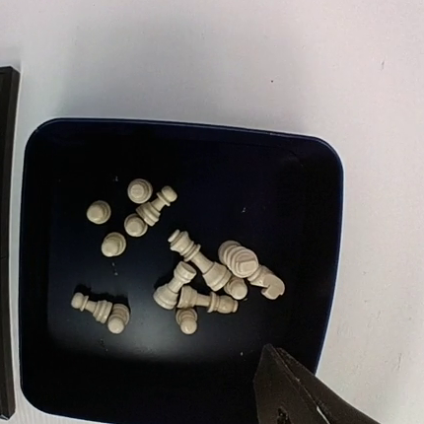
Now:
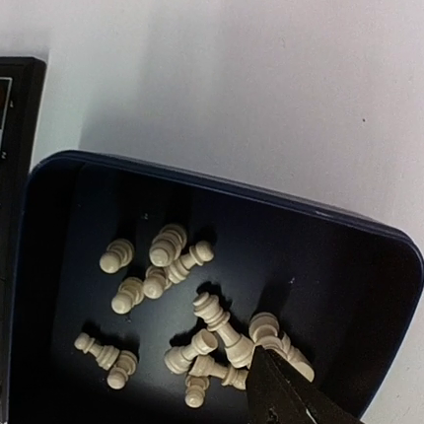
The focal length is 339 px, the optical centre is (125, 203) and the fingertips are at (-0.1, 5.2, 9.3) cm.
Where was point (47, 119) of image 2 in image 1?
[25, 116]
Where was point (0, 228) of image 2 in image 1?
out of view
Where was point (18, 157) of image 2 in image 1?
[4, 147]
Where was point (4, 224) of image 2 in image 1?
out of view
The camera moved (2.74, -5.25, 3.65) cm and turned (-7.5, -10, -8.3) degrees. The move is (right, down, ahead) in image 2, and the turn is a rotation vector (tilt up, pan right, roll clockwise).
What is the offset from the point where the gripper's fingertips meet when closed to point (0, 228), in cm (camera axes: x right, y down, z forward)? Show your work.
In image 1: out of view, so can't triangulate
Estimated depth ≈ 20.5 cm
Right of the camera ≈ -7.9 cm
Down from the camera ≈ 1.6 cm
From the fingertips = (right, down, depth) - fingertips = (-7.9, 1.6, 20.5) - (-0.1, 5.2, 9.3) = (-7.8, -3.6, 11.2) cm
Between the fingers? no
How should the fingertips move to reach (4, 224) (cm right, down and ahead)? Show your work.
In image 1: out of view, so can't triangulate
Estimated depth ≈ 20.5 cm
Right of the camera ≈ -7.6 cm
Down from the camera ≈ 1.3 cm
From the fingertips = (right, down, depth) - fingertips = (-7.6, 1.3, 20.5) - (-0.1, 5.2, 9.3) = (-7.5, -3.9, 11.2) cm
Between the fingers? no
